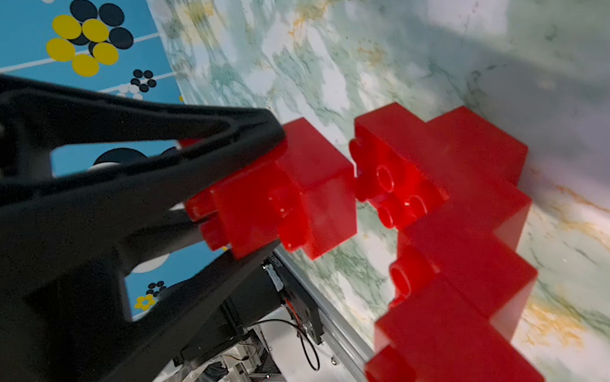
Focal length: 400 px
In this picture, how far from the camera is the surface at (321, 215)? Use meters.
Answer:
0.13
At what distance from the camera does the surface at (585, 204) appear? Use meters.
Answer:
0.10
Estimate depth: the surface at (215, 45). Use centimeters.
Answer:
37
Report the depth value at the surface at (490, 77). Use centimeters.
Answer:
12
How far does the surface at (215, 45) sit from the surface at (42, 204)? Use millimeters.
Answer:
287
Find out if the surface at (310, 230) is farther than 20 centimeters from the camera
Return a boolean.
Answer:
false
